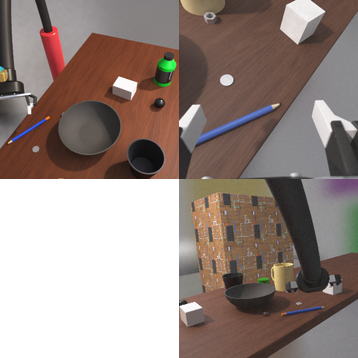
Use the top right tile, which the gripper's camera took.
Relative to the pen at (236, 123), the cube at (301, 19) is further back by 5.1 cm.
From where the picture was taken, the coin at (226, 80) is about 21.2 cm away.
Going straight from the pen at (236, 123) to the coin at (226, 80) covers 7.1 cm.
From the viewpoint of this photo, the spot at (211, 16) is 26.2 cm away.
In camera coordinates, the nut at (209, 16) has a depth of 26.0 cm.
